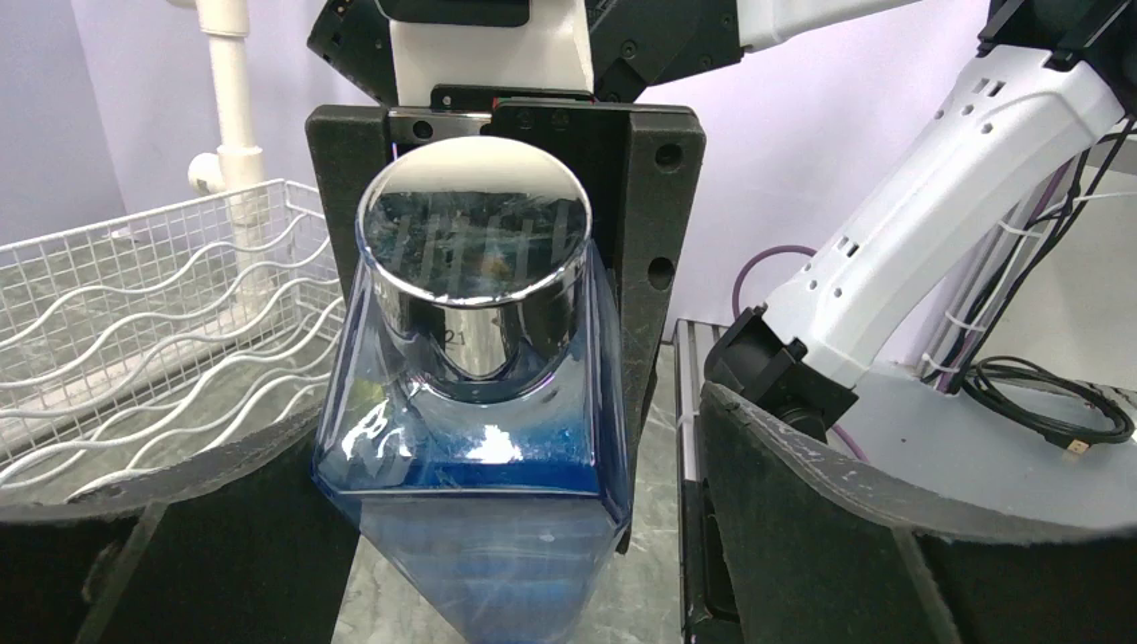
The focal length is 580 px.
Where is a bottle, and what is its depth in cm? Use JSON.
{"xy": [471, 462], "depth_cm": 9.0}
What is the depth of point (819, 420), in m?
0.351
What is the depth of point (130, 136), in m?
0.680
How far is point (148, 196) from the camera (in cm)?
71.5
